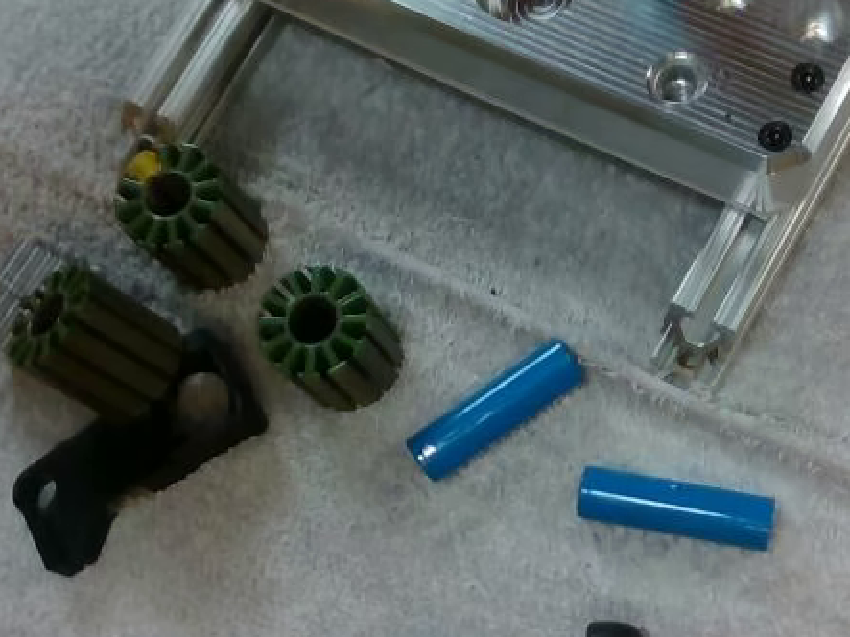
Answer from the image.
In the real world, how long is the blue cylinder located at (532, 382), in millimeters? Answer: 65 millimeters
